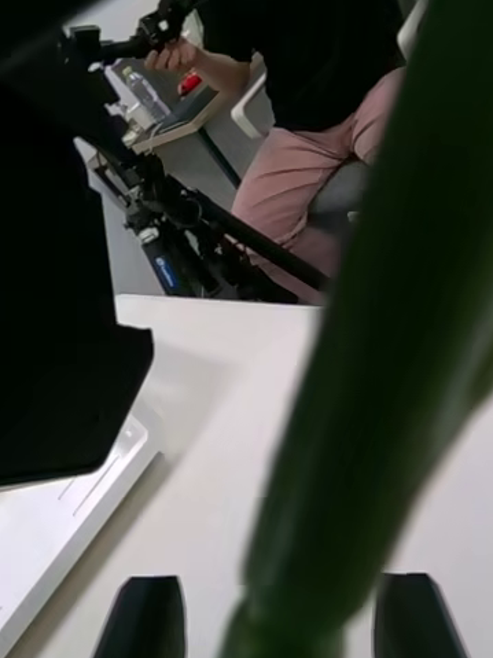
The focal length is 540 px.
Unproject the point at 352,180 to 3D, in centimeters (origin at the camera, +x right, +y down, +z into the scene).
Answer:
(27.4, -38.4, 138.3)

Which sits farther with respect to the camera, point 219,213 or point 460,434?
point 219,213

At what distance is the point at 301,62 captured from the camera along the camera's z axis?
4.112ft

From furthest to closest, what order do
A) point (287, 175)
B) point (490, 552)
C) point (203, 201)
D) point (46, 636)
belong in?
point (287, 175)
point (203, 201)
point (46, 636)
point (490, 552)

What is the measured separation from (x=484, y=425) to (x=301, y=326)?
0.241 metres

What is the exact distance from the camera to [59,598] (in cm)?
51.3

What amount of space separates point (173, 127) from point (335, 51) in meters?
0.594

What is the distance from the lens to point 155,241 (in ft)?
3.056

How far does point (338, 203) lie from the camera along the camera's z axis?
1.411 meters

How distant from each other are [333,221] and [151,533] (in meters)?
1.101

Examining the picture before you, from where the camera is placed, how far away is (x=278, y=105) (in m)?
1.373

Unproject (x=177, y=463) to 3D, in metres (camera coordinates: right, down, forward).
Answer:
(-0.068, 0.135, 0.544)

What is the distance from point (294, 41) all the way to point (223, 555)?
45.57 inches

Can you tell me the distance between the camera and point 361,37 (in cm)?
121.6

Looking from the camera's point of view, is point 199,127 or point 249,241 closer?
point 249,241

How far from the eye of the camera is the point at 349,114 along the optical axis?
1320 millimetres

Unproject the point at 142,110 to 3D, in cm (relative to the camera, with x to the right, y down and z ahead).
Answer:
(-34.5, -72.3, 178.7)

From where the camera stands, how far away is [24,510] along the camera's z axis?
0.637 metres

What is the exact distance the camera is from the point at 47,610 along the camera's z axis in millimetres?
512

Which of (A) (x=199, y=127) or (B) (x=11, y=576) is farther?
(A) (x=199, y=127)

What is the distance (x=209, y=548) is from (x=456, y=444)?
0.218 metres

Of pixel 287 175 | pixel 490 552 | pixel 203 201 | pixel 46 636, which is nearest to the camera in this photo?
pixel 490 552
